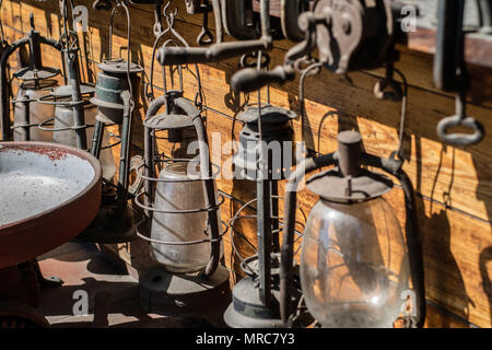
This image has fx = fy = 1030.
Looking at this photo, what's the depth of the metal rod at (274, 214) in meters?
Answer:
1.56
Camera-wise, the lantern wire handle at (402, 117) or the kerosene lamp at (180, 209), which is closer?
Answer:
lantern wire handle
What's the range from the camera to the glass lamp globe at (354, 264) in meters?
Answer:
1.27
